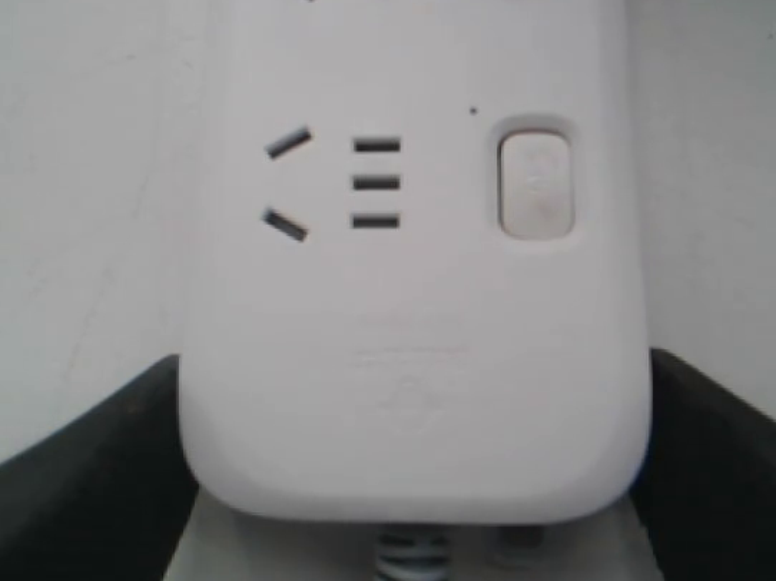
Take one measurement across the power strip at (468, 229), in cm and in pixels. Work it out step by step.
Physical span ≈ 6.7 cm
Edge pixels: (209, 229), (633, 229)
Apparent span = 633 − 209 = 424 px
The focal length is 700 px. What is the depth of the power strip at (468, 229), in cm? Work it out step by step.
Distance = focal length × physical span / apparent span = 700 × 6.7 / 424 = 11.1 cm
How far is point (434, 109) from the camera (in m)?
0.114
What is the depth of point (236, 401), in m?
0.105
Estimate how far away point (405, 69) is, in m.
0.116
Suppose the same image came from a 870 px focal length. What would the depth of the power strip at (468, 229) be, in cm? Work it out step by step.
Distance = focal length × physical span / apparent span = 870 × 6.7 / 424 = 13.7 cm
